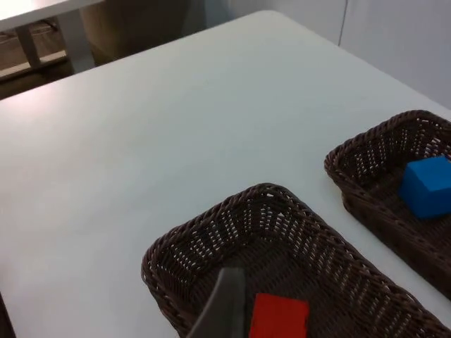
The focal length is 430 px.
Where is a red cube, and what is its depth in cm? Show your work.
Position in the image: (280, 319)
Edges: (252, 315), (306, 320)
Apparent span = √((306 - 252)² + (320 - 315)²) = 54 px
Physical span ≈ 4.9 cm
Distance = focal length × physical span / apparent span = 430 × 4.9 / 54 = 39.0 cm
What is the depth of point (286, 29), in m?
0.90
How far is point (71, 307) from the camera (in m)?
0.47
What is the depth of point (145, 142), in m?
0.66
